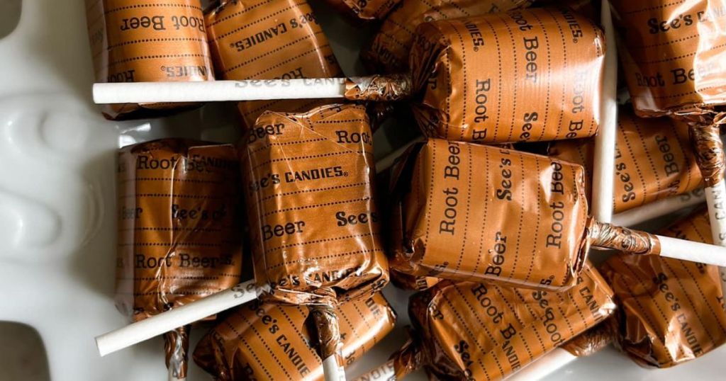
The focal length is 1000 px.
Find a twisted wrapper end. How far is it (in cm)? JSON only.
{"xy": [624, 239], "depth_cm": 18.0}
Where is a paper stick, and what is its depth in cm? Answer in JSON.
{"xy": [174, 319], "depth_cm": 16.9}
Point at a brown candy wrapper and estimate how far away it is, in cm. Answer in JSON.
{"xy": [175, 228], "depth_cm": 17.9}
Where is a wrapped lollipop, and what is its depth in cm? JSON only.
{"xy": [493, 328], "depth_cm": 18.9}
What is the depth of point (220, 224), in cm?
18.2
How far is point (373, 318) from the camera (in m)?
0.191
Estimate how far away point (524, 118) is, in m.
0.176
